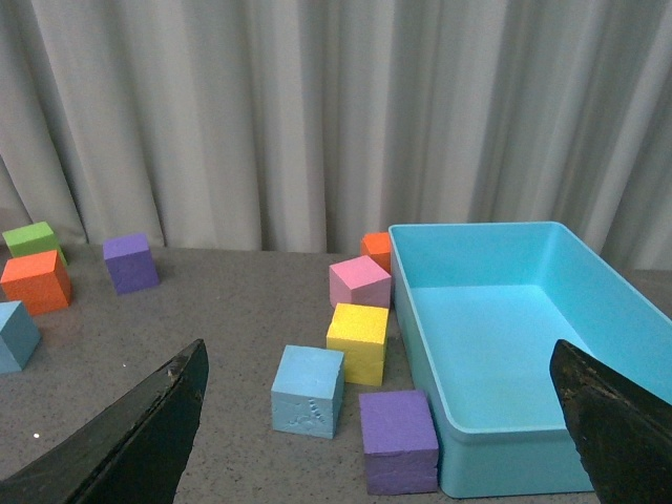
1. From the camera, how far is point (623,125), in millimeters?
575 millimeters.
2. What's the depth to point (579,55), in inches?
That's 20.8 inches.
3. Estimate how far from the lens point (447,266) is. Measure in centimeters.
It's 59.1 centimeters away.
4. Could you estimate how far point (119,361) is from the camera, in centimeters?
Its depth is about 48.5 centimeters.
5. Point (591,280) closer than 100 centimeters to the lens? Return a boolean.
true
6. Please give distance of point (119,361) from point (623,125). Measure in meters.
It's about 0.726 meters.
